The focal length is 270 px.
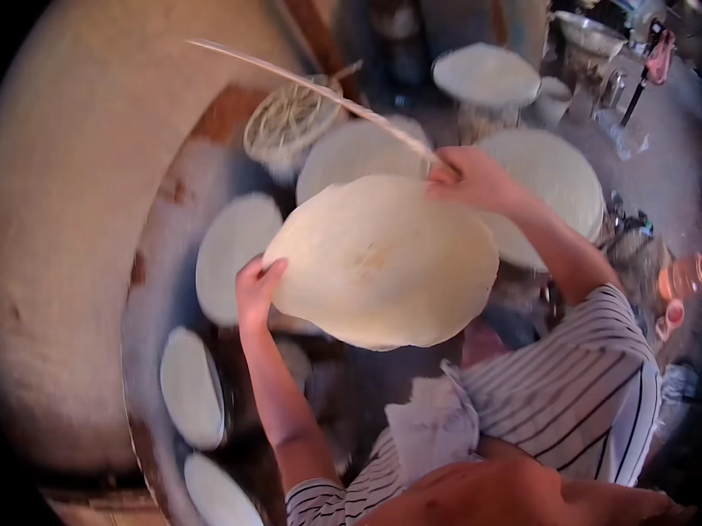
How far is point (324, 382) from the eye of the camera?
3.502 feet

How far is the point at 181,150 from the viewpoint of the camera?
85.9 cm

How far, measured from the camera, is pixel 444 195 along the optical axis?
11.88 inches

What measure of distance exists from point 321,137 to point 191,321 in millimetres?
870

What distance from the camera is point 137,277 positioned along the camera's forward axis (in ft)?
2.538

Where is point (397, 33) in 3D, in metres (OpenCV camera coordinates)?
(0.281, -1.608, 1.354)

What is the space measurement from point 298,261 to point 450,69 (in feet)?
2.711

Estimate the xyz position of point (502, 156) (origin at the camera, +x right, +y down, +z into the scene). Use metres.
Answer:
(0.361, -0.258, 0.537)

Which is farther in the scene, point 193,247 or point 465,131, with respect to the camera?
point 193,247

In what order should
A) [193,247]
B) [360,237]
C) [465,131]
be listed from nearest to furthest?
[360,237], [465,131], [193,247]

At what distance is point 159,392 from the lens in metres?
0.726

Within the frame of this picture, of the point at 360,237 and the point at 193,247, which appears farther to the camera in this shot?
the point at 193,247

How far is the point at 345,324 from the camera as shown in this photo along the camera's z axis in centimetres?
50.0

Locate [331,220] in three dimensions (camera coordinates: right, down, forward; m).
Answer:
(-0.024, -0.054, 0.337)

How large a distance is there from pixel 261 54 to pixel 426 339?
4.460ft

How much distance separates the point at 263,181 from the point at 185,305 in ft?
2.098

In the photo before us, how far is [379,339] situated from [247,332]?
0.262 metres

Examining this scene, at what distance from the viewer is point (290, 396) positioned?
0.360 metres

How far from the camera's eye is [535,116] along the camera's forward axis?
55.52 inches

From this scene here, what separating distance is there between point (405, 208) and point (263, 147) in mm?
742

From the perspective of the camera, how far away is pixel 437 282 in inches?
16.18

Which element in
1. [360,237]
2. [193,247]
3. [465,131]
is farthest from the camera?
[193,247]
